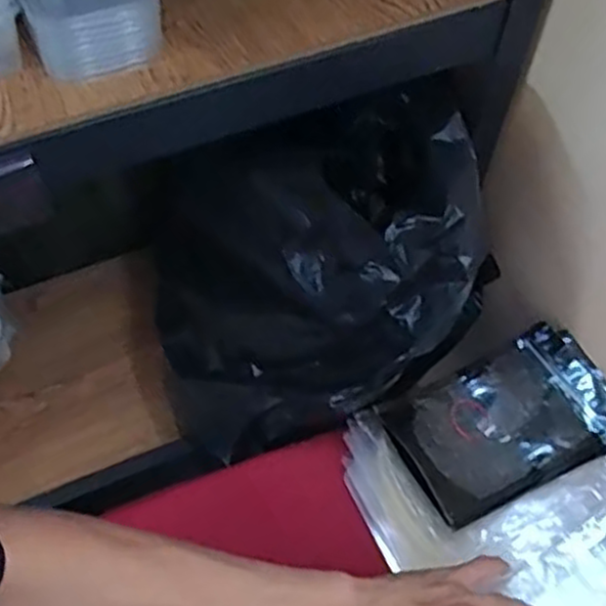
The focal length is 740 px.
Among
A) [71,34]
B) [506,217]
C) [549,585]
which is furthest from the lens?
[506,217]

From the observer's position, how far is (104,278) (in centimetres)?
104.9

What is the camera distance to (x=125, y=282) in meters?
1.033

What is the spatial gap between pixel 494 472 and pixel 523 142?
0.303 m

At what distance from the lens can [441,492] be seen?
608 mm

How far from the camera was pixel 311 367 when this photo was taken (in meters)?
0.664

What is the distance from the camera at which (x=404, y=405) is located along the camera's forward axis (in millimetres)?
663

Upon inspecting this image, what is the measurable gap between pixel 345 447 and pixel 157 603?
0.264 m

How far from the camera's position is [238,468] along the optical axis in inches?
25.90

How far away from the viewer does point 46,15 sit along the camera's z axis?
46.2 centimetres

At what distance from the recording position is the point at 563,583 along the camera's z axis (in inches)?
23.77

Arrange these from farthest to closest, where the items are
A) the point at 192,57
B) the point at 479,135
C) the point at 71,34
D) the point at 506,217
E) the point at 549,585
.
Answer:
the point at 506,217 → the point at 479,135 → the point at 549,585 → the point at 192,57 → the point at 71,34

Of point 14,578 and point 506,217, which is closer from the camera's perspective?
point 14,578

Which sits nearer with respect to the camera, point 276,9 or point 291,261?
point 276,9

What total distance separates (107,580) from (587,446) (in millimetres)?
426

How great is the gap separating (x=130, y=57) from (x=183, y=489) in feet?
1.193

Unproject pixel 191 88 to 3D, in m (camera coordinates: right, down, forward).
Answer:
(-0.076, -0.145, 0.502)

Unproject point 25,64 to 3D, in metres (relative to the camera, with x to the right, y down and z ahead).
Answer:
(-0.188, -0.161, 0.498)

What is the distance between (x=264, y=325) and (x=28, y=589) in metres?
0.340

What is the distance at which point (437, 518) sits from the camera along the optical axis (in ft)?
2.017

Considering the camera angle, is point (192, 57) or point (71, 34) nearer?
point (71, 34)

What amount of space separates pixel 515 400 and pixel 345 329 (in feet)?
0.617

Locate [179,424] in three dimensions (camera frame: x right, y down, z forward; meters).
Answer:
(-0.152, 0.150, 0.903)
